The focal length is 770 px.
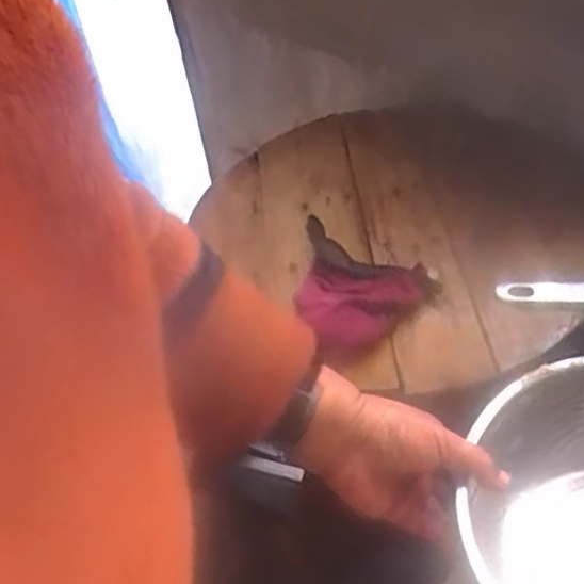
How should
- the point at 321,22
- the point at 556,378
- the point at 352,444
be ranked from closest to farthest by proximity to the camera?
the point at 352,444
the point at 556,378
the point at 321,22

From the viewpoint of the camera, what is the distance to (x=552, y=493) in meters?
0.586

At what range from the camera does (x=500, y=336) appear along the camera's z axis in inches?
27.59

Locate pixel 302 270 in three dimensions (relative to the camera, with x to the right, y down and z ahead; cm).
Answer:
(1.1, -2.3, 79.8)

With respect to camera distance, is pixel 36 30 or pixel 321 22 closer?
pixel 36 30

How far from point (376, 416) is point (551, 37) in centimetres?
51.6

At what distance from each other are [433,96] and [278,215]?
0.293m

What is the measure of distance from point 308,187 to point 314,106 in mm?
294

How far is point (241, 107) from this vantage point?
121.9cm

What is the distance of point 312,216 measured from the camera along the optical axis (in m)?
0.839

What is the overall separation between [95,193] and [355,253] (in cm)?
55.7

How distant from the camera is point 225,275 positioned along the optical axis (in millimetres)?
476

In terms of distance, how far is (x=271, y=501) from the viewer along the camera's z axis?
484 mm

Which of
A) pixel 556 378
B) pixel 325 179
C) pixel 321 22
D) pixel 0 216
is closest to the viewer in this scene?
pixel 0 216

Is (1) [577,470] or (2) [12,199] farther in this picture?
(1) [577,470]

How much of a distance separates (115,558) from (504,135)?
81.4 centimetres

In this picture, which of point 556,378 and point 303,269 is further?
point 303,269

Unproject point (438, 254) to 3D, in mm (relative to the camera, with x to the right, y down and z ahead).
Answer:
(150, -39, 777)

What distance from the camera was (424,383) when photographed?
69.3 centimetres

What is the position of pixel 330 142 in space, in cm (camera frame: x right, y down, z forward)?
(4.8, -18.1, 92.4)

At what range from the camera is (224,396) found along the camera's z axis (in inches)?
18.99

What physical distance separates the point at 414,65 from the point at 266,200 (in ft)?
0.913

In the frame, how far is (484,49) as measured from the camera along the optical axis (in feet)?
2.890
